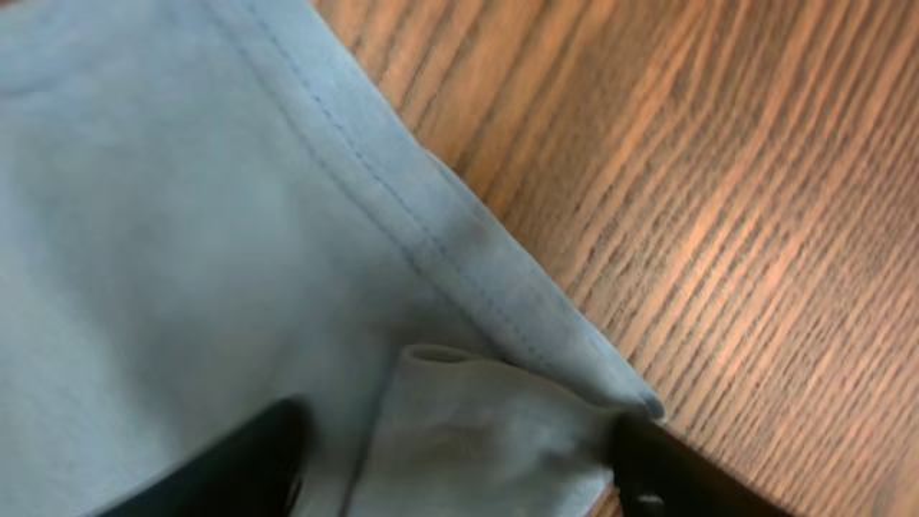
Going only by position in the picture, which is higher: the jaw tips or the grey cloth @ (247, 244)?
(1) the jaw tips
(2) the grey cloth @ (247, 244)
(2)
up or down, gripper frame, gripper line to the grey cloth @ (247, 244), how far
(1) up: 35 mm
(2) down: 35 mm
(1)
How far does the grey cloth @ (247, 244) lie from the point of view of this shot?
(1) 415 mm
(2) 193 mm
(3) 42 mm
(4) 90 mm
(4)
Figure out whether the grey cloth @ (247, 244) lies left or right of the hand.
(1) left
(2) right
(1)
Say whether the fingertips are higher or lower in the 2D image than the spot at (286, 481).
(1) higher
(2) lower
(1)
